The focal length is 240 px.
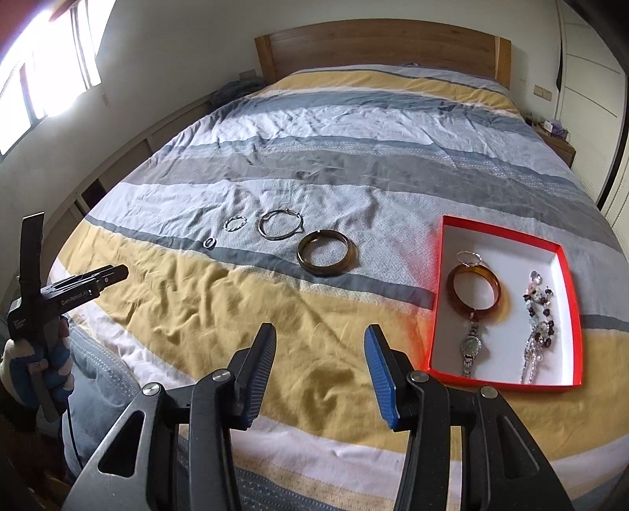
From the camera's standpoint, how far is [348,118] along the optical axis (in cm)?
68.9

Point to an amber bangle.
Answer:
(452,291)

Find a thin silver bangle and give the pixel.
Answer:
[275, 237]

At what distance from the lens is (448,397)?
0.066 metres

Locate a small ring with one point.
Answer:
(210, 243)

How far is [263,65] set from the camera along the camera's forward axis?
1392mm

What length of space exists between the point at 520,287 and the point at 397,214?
0.698ft

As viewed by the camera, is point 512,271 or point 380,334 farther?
point 512,271

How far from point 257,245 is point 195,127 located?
3.167 feet

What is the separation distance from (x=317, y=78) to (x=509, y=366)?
154.4 centimetres

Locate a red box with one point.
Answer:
[436, 307]

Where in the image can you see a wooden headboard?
[377,43]

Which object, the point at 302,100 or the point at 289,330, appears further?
the point at 302,100

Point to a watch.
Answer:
[471, 344]

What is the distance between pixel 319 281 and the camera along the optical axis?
11.71 inches

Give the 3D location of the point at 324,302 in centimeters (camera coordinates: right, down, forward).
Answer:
(0.5, 4.0, 27.9)

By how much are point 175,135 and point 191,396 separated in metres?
1.983

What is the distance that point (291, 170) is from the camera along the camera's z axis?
0.472 meters

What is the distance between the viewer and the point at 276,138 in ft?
2.059

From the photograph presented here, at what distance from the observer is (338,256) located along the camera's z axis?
319 millimetres

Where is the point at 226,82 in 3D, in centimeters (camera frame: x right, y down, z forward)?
(-84.7, -166.7, 158.4)

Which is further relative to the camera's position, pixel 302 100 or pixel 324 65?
pixel 324 65

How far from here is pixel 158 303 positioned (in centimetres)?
30.1
